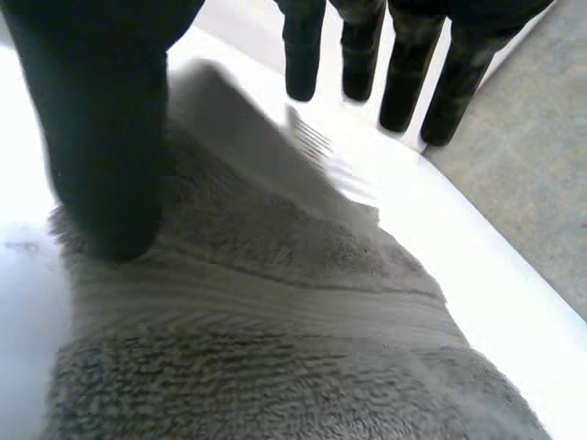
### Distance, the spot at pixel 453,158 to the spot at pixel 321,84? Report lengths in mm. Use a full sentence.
Taking depth into account, the spot at pixel 453,158 and the spot at pixel 321,84 are 347 millimetres apart.

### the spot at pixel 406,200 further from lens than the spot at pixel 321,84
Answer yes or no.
No.

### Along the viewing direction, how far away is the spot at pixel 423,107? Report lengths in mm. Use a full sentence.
The spot at pixel 423,107 is at a depth of 775 millimetres.

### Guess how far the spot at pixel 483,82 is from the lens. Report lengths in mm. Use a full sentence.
Along the camera's viewing axis, the spot at pixel 483,82 is 772 millimetres out.

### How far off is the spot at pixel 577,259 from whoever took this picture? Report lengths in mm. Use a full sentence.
The spot at pixel 577,259 is at a depth of 562 millimetres.

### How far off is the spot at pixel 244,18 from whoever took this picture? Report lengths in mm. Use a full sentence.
The picture puts the spot at pixel 244,18 at a depth of 574 millimetres.

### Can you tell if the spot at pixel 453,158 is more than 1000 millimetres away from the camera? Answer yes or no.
No.

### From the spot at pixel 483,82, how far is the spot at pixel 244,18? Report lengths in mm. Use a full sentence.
The real-world distance between the spot at pixel 483,82 and the spot at pixel 244,18 is approximately 530 millimetres.

